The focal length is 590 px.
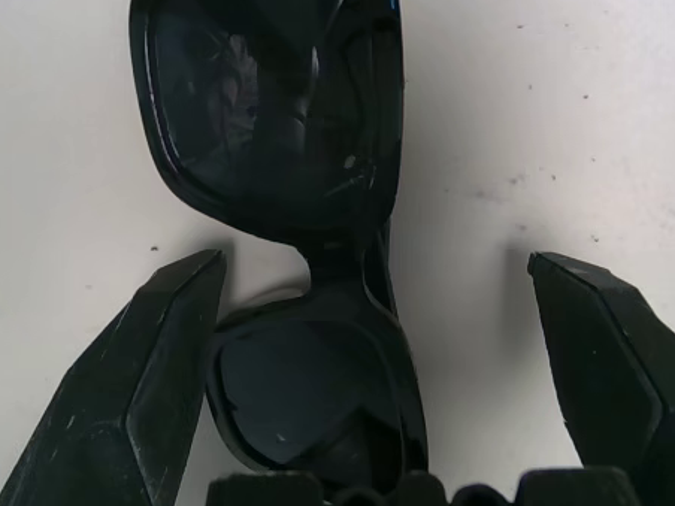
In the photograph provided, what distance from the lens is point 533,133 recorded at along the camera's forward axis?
0.131 metres

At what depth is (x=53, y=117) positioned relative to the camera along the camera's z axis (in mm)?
113

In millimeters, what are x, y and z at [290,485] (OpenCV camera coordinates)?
(-5, 25, 64)

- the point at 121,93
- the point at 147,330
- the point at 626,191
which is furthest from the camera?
the point at 626,191

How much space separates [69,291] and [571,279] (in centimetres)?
10.5

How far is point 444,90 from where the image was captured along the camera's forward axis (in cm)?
12.3

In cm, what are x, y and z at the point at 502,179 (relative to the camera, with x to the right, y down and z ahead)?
(3.7, -1.7, 13.5)

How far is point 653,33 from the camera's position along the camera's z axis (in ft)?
0.412

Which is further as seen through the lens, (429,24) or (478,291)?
(478,291)

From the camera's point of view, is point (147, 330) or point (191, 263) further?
point (191, 263)

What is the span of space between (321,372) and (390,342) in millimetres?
17

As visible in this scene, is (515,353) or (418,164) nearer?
(418,164)

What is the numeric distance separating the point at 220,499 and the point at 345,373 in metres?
0.077

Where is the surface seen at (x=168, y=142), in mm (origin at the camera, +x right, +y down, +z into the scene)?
(-34, -22, 117)

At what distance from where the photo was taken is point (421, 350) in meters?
0.152

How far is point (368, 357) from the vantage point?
136 millimetres

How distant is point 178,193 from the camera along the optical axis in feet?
0.396

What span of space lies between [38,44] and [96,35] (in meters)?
0.011

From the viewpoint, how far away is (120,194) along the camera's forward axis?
0.122 m

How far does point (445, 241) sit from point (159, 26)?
0.078 meters

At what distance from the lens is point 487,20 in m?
0.119

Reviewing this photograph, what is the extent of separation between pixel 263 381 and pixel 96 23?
3.30 inches

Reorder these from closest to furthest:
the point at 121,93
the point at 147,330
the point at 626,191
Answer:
the point at 147,330, the point at 121,93, the point at 626,191
